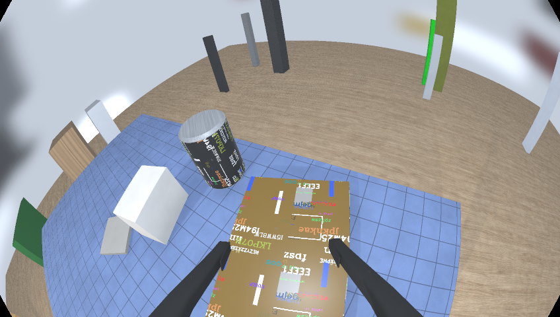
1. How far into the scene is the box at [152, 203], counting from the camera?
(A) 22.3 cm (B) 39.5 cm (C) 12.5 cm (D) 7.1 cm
A
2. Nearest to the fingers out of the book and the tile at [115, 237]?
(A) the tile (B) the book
B
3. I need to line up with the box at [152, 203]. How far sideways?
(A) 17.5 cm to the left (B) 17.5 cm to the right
A
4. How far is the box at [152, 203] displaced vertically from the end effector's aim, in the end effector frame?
0.8 cm up
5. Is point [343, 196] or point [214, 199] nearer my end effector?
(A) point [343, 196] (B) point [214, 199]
A
